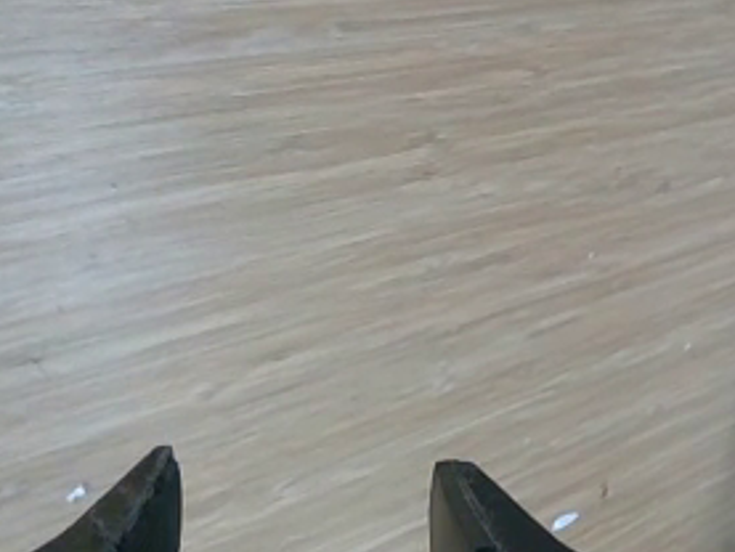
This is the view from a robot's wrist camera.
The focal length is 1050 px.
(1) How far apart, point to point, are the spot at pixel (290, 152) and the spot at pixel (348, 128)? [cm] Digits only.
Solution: 2.3
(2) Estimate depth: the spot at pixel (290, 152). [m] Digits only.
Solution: 0.322
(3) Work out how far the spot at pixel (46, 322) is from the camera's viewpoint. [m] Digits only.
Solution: 0.284
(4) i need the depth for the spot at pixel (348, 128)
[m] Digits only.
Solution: 0.335
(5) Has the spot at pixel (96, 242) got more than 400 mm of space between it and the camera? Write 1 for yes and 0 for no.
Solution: 0
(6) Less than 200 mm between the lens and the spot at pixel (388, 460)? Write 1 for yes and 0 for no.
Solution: 0
